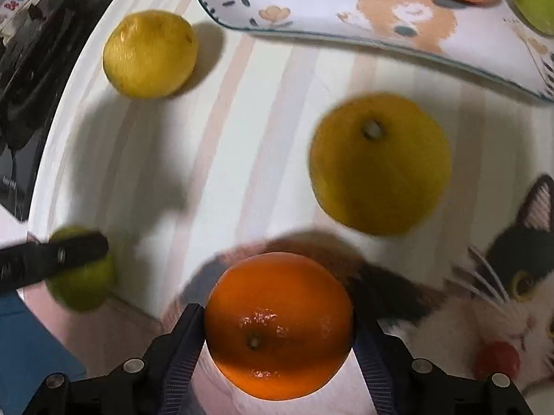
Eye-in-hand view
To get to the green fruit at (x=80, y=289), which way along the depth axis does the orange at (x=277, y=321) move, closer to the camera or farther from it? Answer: farther
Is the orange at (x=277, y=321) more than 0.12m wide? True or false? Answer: false
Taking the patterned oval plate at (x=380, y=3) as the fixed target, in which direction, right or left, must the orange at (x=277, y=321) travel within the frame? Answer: right
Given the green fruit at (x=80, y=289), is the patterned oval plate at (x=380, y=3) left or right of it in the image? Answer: right
